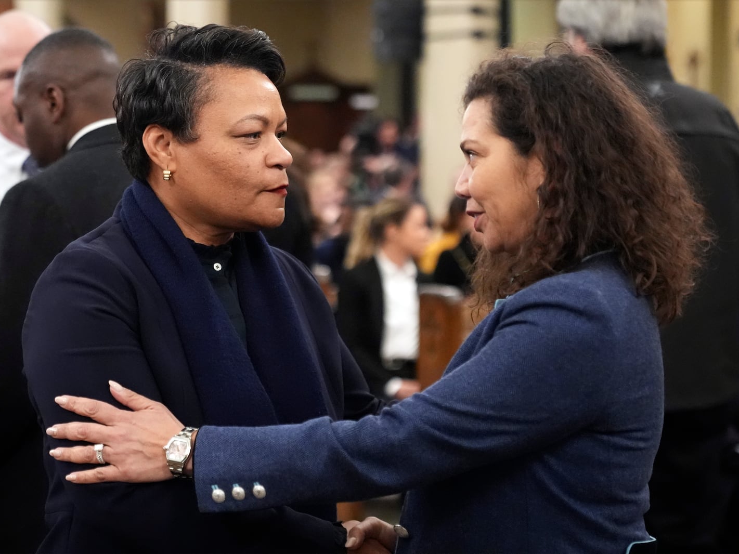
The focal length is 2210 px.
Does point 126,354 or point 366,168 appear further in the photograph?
point 366,168

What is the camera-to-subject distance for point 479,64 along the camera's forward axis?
4.28 meters

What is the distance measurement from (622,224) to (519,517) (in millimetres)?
544

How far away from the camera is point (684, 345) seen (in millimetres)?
6933

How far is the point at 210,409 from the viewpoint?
4100 millimetres

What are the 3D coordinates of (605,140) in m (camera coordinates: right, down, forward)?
(0.42, -0.24, 3.92)

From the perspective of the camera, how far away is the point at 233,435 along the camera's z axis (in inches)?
153

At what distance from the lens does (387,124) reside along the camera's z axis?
1121 inches

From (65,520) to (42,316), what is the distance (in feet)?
1.42

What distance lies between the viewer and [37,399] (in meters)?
4.00

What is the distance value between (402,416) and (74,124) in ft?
8.18

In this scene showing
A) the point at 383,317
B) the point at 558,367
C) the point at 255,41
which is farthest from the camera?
the point at 383,317

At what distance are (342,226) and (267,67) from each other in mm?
13801

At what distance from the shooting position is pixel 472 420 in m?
3.68

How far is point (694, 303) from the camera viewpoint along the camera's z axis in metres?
6.93

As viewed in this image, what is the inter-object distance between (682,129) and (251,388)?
118 inches

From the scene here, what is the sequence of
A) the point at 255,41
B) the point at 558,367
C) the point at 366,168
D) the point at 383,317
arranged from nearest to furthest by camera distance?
the point at 558,367
the point at 255,41
the point at 383,317
the point at 366,168

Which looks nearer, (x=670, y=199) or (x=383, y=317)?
(x=670, y=199)

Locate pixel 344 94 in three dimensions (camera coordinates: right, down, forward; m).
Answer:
(-0.56, -3.98, 48.25)

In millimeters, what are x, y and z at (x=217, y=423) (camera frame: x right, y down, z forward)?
(-281, 271, 4100)

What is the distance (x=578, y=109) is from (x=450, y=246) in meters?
11.0

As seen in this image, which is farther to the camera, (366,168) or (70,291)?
(366,168)

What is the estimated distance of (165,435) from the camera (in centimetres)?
388
